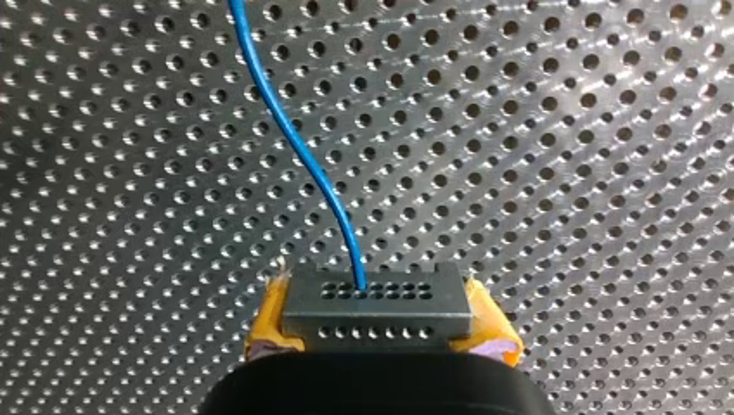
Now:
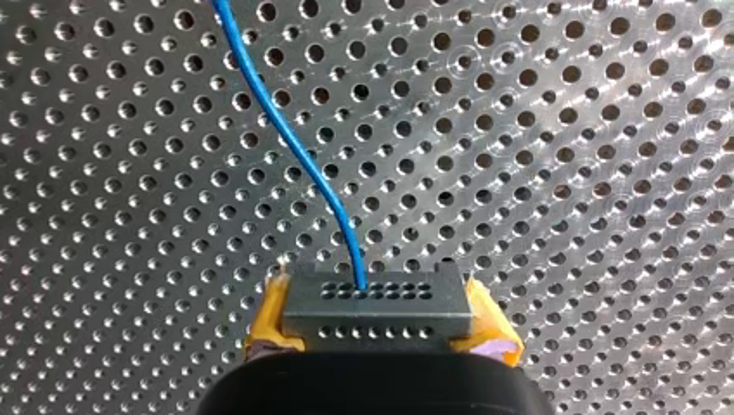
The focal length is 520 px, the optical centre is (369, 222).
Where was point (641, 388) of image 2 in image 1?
out of view
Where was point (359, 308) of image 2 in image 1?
on the gripper
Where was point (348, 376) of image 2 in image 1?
on the gripper
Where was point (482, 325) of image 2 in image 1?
on the gripper
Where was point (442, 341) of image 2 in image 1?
on the gripper
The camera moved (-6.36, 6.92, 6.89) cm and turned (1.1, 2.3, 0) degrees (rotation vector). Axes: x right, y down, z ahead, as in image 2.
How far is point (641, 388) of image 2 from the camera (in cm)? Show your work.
In image 1: out of view, so can't triangulate
Depth by eye: about 32.7 cm
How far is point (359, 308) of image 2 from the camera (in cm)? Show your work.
In image 1: it moves with the camera, so can't triangulate
Depth by eye: about 11.4 cm
